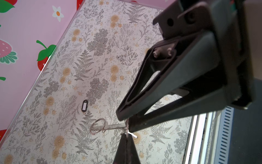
How far sideways must you move the gripper to be aligned with the black-rimmed oval tag at 85,105? No need to be exact. Say it as you would aloud. Answer: left eighteen centimetres
Along the approach direction, how far is the black-rimmed oval tag at 85,105 past the fingertips? No need to be exact. Say it as you would aloud. Answer: twenty-six centimetres
